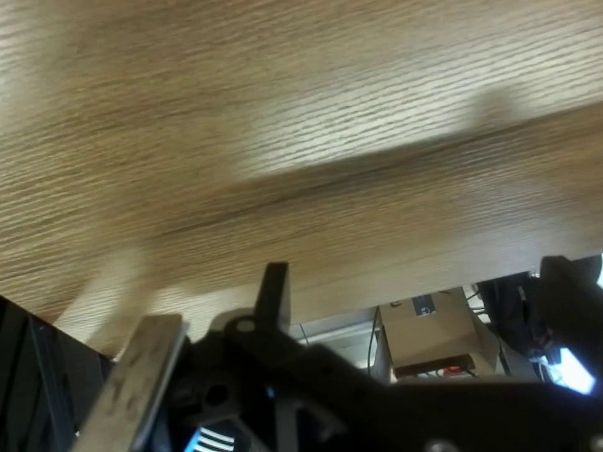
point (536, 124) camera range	221 mm
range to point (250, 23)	177 mm
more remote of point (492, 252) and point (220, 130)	point (492, 252)
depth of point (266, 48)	185 mm
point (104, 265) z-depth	290 mm
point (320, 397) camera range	83 mm
